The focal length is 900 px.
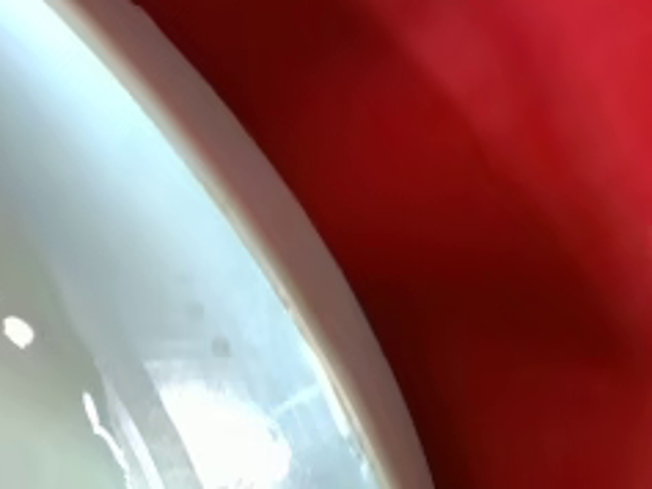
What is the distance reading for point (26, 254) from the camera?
0.108 meters

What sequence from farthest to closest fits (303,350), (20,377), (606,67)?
(20,377), (303,350), (606,67)

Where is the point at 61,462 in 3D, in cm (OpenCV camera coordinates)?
(-3.3, 2.8, 11.7)

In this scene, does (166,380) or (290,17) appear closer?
(290,17)

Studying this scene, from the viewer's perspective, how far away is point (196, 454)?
10.6 cm

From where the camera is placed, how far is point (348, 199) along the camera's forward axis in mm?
87

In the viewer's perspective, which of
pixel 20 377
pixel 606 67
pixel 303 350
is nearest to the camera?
pixel 606 67

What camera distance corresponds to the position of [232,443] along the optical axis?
103 mm

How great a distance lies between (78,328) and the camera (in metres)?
0.108

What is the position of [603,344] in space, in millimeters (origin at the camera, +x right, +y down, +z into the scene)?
(26, 9, 79)

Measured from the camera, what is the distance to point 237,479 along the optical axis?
0.104m

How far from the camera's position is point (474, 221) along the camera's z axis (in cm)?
8.1

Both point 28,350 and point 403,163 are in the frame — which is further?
point 28,350

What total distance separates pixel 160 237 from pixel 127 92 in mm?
15

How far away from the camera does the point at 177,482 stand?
0.357ft

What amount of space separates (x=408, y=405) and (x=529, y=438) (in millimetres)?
14

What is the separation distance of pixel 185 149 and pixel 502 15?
0.110ft

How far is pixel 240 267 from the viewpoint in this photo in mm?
94

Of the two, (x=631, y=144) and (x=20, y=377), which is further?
(x=20, y=377)

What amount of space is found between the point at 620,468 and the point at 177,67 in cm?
5.8

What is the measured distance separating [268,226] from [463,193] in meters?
0.020

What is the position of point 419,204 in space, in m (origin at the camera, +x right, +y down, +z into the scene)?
(0.009, -0.004, 0.084)
